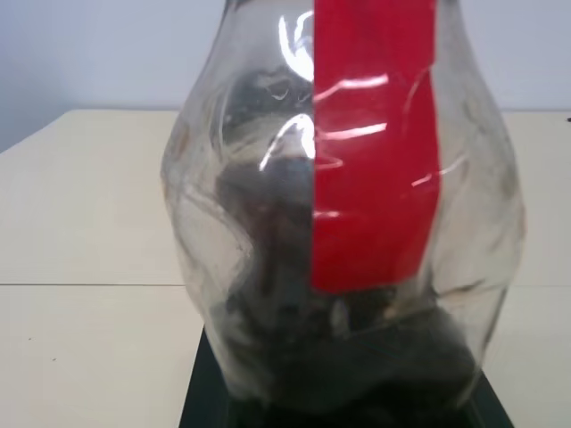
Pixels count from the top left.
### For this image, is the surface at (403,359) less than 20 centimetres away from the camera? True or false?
True

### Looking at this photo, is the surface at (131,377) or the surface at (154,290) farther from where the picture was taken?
The surface at (154,290)

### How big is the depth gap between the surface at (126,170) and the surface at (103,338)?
17.1 centimetres

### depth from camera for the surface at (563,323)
21.0 centimetres

